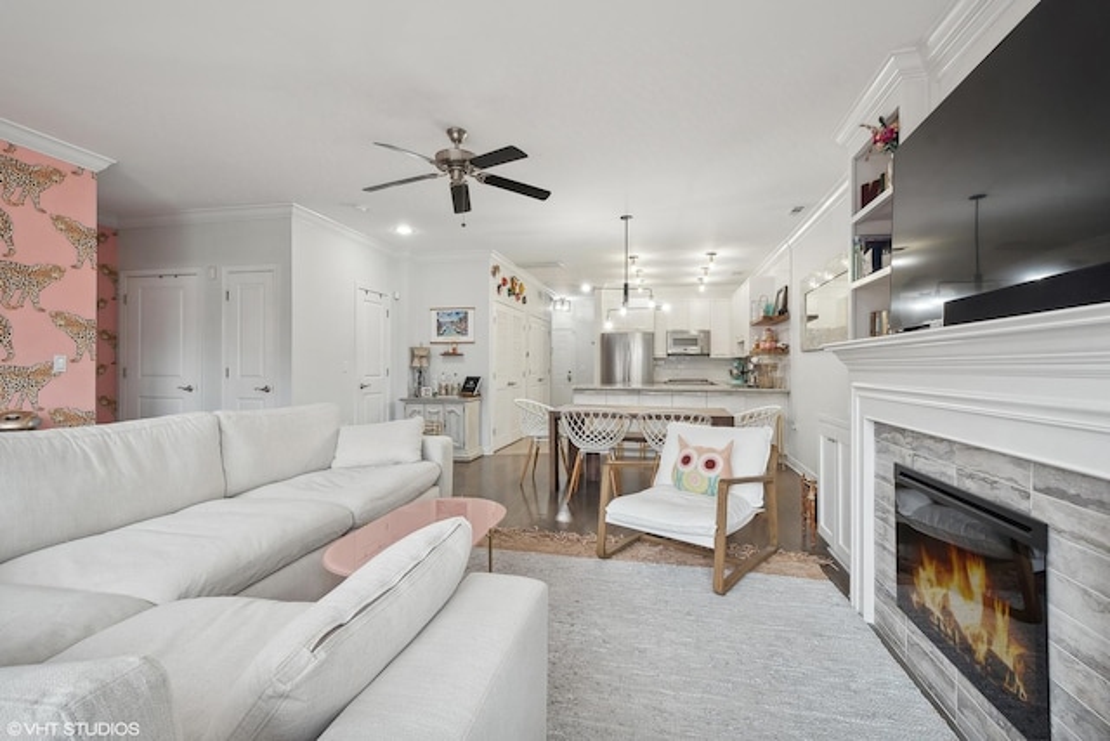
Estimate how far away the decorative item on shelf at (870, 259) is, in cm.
280.1
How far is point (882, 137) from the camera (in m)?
2.55
